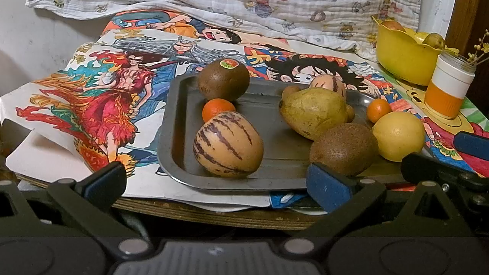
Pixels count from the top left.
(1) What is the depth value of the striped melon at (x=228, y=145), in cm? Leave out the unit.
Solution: 19.6
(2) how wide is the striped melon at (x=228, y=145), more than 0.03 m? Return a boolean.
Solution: true
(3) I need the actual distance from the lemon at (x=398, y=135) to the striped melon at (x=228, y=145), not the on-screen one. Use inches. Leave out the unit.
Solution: 7.1
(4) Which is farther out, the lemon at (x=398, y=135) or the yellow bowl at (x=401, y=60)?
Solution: yellow bowl
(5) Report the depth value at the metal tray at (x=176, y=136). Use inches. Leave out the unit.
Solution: 9.7
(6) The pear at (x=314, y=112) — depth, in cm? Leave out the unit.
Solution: 26.5
